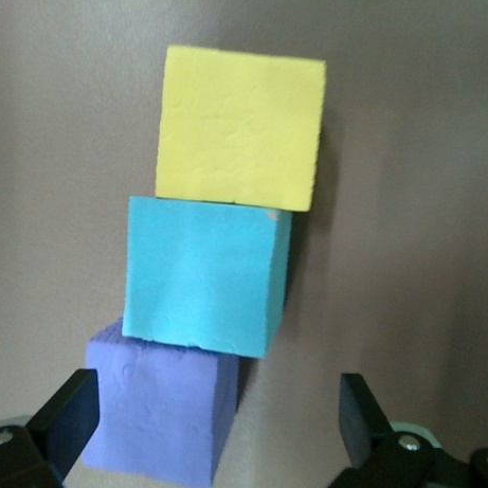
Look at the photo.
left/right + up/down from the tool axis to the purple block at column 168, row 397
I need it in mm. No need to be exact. 23 to the left, then 7 down
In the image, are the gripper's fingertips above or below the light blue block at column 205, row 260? below
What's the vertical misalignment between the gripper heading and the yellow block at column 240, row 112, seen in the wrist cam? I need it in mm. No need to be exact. 112 up
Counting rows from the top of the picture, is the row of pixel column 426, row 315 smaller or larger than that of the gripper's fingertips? smaller
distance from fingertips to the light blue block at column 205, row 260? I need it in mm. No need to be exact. 54
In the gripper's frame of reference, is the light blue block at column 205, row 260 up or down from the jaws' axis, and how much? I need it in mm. 53 up
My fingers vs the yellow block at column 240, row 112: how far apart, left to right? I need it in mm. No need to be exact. 8 to the right
